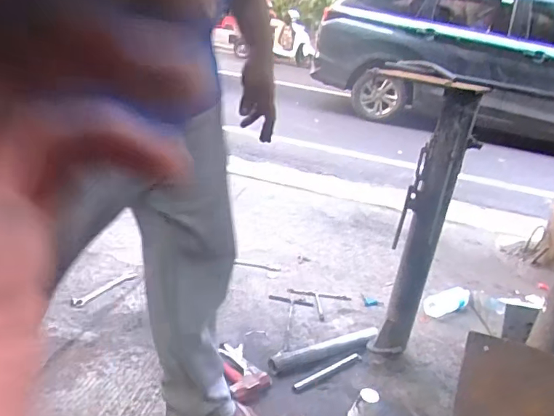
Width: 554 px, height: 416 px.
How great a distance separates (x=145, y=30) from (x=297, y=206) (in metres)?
2.046

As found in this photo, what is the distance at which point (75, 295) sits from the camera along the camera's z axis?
64.35 inches

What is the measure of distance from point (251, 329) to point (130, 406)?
496 mm

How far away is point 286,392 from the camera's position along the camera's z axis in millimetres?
1354

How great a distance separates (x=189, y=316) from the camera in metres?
1.046

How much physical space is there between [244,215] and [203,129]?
1.528 m

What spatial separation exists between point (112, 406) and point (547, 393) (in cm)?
113.8

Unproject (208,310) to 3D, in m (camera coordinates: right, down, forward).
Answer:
(-0.149, 0.221, 1.052)

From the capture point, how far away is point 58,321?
1.474 metres

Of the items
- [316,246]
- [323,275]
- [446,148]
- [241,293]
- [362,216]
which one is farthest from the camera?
[362,216]

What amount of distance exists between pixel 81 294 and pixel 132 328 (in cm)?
24.8

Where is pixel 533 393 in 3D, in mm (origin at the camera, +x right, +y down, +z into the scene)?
(689, 500, 1308)

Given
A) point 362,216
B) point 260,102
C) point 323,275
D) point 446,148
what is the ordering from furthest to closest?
point 362,216
point 323,275
point 446,148
point 260,102

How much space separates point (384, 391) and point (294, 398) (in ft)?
0.942

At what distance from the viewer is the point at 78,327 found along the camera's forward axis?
4.871ft

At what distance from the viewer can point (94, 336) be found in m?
1.459

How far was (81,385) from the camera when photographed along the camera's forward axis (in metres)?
1.260

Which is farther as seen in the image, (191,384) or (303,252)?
(303,252)

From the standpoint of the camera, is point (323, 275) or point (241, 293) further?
point (323, 275)

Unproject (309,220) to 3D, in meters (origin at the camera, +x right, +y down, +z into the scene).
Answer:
(0.173, 0.064, 2.602)

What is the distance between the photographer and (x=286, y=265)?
2.058 metres

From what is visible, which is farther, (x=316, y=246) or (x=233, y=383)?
(x=316, y=246)

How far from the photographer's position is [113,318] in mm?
1570
